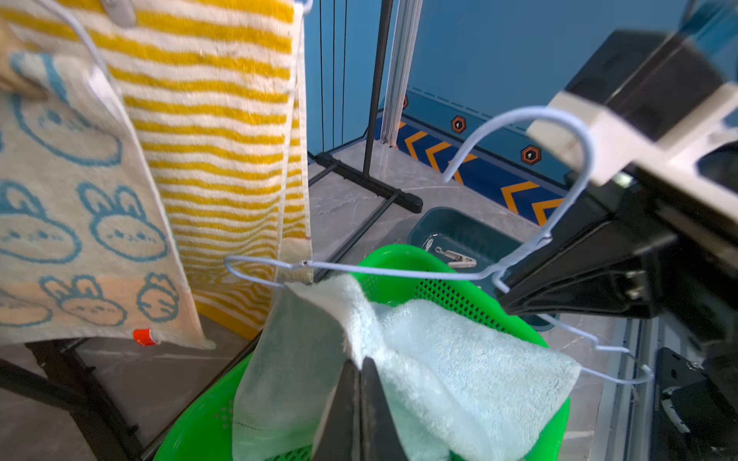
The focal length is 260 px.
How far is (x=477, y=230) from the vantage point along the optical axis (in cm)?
51.3

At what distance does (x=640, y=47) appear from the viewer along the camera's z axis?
9.0 cm

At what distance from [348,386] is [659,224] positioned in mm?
166

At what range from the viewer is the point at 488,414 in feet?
0.687

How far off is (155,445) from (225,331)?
131 millimetres

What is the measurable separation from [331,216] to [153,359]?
364mm

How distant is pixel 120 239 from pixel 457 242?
0.519m

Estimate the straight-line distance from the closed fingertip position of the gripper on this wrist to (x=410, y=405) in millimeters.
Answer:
37

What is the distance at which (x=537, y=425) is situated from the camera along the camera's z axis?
224 millimetres

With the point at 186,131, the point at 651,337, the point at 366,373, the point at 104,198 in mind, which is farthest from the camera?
the point at 651,337

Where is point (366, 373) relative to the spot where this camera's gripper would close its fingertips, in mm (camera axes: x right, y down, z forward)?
(1, -7, -14)

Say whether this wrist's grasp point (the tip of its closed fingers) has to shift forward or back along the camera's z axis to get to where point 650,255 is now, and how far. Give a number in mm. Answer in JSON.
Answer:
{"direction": "forward", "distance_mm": 31}

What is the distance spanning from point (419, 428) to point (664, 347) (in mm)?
573

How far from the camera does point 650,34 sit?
8.9 centimetres

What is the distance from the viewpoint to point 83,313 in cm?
22.7

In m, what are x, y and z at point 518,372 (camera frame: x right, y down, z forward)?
(0.140, 0.121, 0.230)

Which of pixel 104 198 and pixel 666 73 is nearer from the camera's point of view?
pixel 666 73

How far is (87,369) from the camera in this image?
32.9 centimetres

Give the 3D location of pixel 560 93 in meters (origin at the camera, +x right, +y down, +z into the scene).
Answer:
(0.087, -0.054, 0.113)

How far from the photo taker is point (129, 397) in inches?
12.53

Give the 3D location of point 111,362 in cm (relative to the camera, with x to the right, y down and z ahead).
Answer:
(-33.1, 16.8, 34.2)

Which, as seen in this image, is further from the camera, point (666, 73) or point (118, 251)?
point (118, 251)

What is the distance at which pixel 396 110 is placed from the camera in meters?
0.824

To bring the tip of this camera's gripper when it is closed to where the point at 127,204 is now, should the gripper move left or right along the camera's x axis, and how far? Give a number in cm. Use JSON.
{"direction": "left", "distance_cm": 15.4}

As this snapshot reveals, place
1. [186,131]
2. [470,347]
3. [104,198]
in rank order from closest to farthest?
1. [104,198]
2. [186,131]
3. [470,347]

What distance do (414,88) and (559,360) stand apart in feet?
2.418

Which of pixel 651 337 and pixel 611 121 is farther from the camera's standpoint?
pixel 651 337
